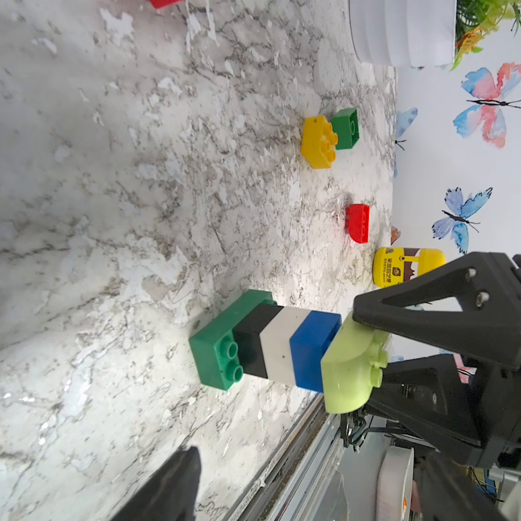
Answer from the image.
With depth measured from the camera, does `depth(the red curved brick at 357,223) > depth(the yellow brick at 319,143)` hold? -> yes
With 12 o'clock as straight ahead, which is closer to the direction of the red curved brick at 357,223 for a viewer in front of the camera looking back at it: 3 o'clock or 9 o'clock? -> 9 o'clock
